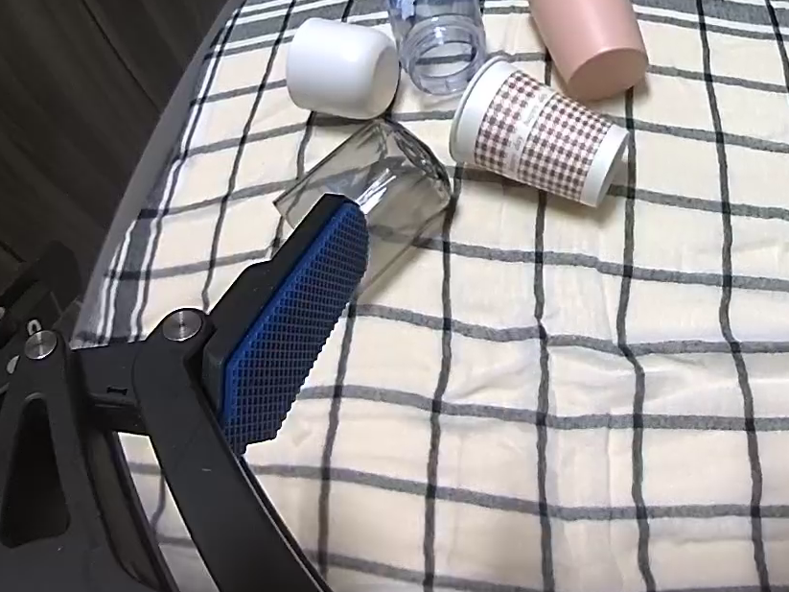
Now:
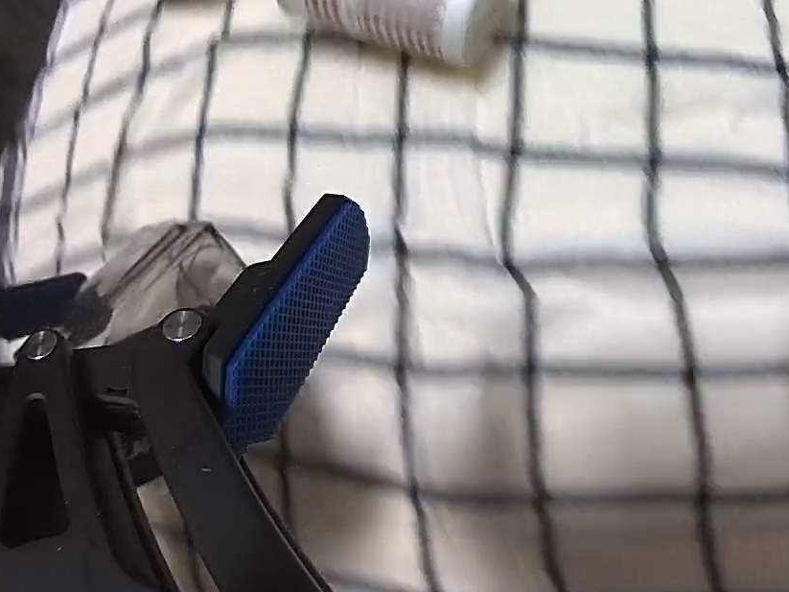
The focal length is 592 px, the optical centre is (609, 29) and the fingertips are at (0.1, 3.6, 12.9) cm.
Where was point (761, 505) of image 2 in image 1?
out of view
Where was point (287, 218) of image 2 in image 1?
[444, 309]
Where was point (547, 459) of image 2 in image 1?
[647, 484]
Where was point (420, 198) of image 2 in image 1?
[555, 299]
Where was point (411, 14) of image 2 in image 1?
[562, 169]
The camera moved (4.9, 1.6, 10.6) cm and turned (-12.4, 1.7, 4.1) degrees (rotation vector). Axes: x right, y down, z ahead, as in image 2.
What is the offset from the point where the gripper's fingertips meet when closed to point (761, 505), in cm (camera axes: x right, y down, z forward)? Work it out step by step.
Same point in image 1: out of view, so can't triangulate
Depth ≈ 16.0 cm
Right of the camera ≈ 5.6 cm
Down from the camera ≈ 17.6 cm
From the fingertips = (right, down, depth) - fingertips = (5.6, 17.6, 16.0) - (0.1, 3.6, 12.9) = (5.5, 14.0, 3.1) cm
Is that point where the fingertips would close? no
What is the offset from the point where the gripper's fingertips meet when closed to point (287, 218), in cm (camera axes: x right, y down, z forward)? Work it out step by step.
Same point in image 1: (444, 309)
Lens distortion: too large to triangulate
Depth ≈ 22.6 cm
Right of the camera ≈ -14.4 cm
Down from the camera ≈ 8.4 cm
From the fingertips = (right, down, depth) - fingertips = (-14.4, 8.4, 22.6) - (0.1, 3.6, 12.9) = (-14.5, 4.8, 9.7) cm
Is that point where the fingertips would close? no
